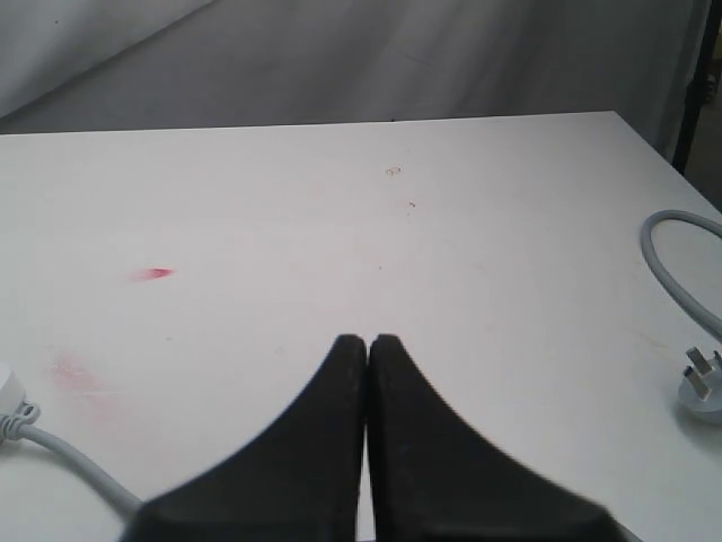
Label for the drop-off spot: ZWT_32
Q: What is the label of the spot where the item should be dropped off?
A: ZWT_32
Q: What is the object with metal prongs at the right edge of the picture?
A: It is an electrical plug lying with its prongs facing up.
Q: Depth estimate for pixel (317, 356), please. Give it in mm. A rough figure will do.
A: About 359 millimeters from the camera.
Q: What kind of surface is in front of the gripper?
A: It is a flat white tabletop with a few stains and marks on it.
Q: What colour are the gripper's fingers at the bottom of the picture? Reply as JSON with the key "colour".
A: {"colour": "black"}
Q: I need to know if pixel (667, 125) is closer than 1400 millimeters to the camera.
A: yes
Q: What distance separates the white plug at (702, 385) from the camera? Give it in mm. A rough figure will do.
A: Roughly 290 millimeters from the viewpoint.
Q: Please report the distance between the lens and pixel (377, 364). Give it in mm. A rough figure will do.
A: Close to 100 millimeters.
